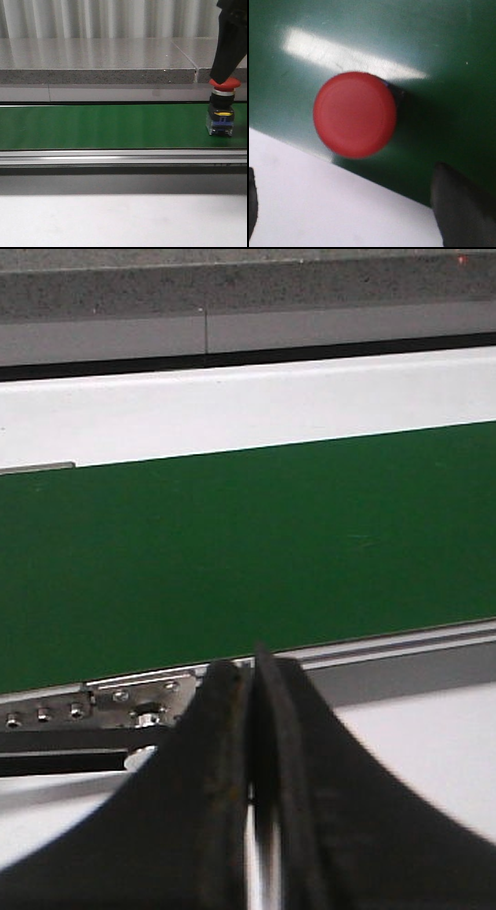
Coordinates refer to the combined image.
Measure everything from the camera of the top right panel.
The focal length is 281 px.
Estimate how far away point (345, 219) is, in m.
0.28
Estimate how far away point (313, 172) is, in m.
0.29
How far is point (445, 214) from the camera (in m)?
0.10
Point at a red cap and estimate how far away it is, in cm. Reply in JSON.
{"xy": [354, 114], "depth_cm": 11.2}
